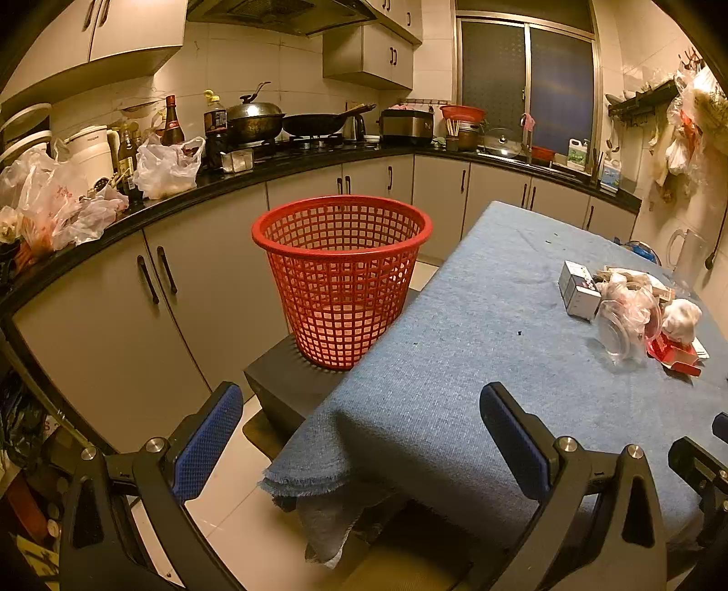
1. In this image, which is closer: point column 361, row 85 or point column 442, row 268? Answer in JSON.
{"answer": "point column 442, row 268"}
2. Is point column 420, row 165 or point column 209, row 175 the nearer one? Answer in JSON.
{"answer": "point column 209, row 175"}
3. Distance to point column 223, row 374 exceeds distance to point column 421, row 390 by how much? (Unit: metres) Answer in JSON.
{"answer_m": 0.629}
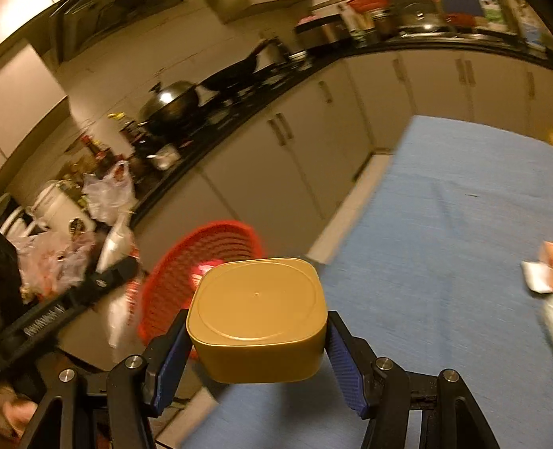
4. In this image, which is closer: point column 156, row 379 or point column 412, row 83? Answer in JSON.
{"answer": "point column 156, row 379"}
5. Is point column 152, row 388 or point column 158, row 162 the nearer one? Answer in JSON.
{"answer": "point column 152, row 388"}
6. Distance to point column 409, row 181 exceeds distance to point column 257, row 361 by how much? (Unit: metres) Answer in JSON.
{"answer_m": 0.230}
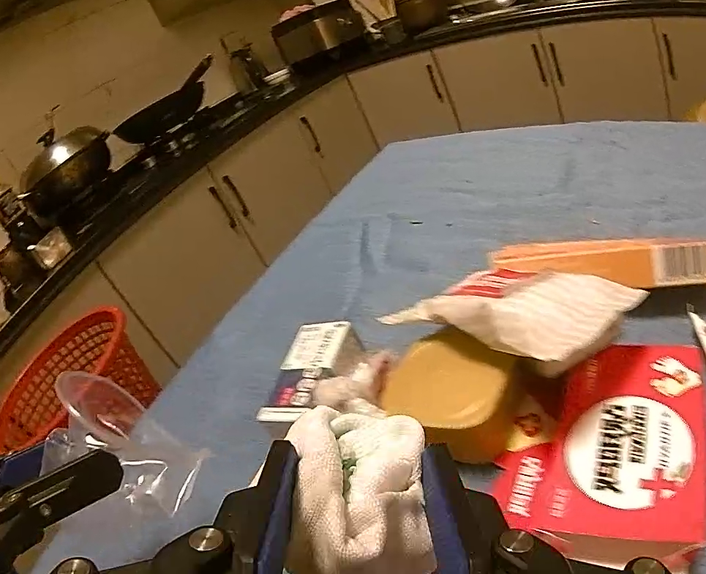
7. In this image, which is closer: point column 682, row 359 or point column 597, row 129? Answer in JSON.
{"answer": "point column 682, row 359"}
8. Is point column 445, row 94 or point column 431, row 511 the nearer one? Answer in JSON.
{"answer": "point column 431, row 511"}
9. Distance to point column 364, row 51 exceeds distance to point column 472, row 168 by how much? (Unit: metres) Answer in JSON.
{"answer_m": 1.037}
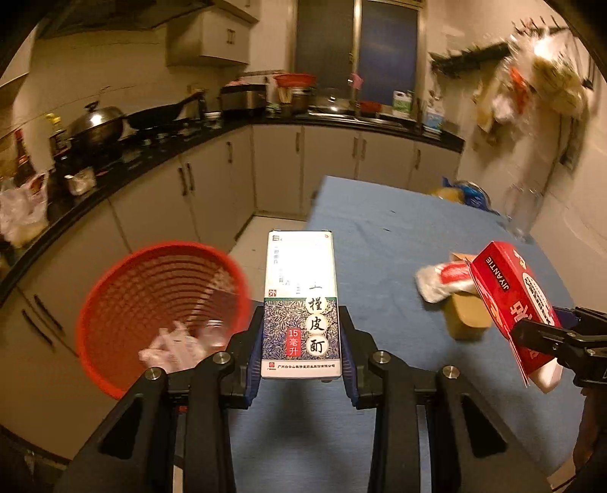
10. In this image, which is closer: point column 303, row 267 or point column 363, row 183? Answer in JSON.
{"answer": "point column 303, row 267"}
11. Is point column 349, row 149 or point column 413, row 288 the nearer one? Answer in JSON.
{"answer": "point column 413, row 288"}
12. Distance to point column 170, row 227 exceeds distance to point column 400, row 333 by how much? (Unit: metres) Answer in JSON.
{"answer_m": 0.588}
